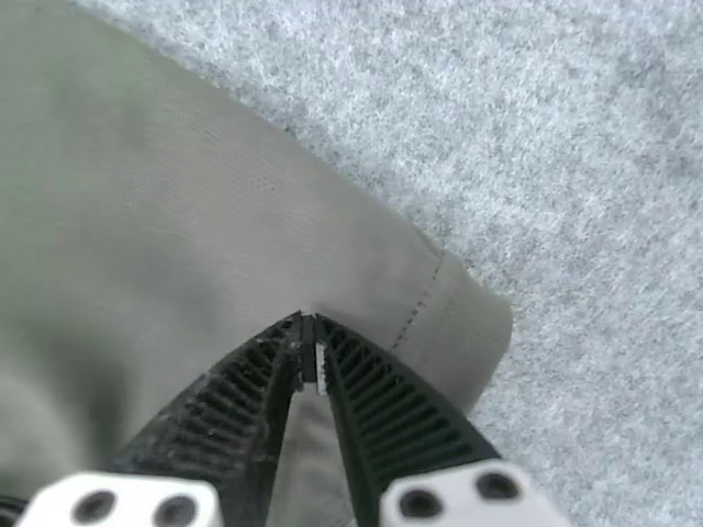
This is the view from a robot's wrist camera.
Operator: How far back from the lens is the surface at (512,384)?
Robot: 16.3 centimeters
Operator: What's the camera's distance to the surface at (661,267)?
Robot: 15.8 centimeters
Operator: Estimate the true distance between the surface at (278,121) and the surface at (484,307).
Robot: 8.0 centimeters
Operator: What's the depth to the surface at (426,189)?
Robot: 14.8 centimeters
Operator: Can you estimate how far the surface at (475,136) is from the surface at (512,384)?
Robot: 8.0 centimeters
Operator: Please tell me the depth of the surface at (484,307) as seen from the camera.
Robot: 14.6 centimeters
Operator: Between the surface at (661,267) and the surface at (426,189), how far is it?
Robot: 8.0 centimeters
